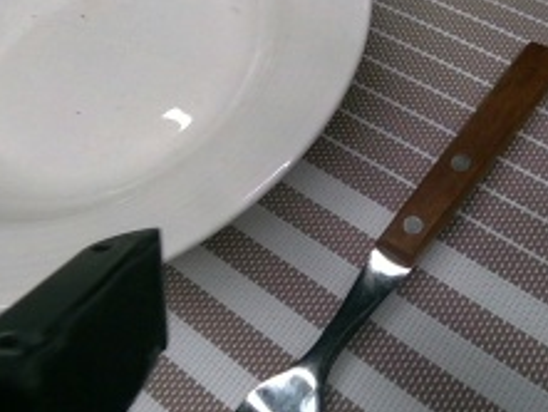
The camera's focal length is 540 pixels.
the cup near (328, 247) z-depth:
Not in the image.
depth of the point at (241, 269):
18 cm.
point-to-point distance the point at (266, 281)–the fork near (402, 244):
5 cm.
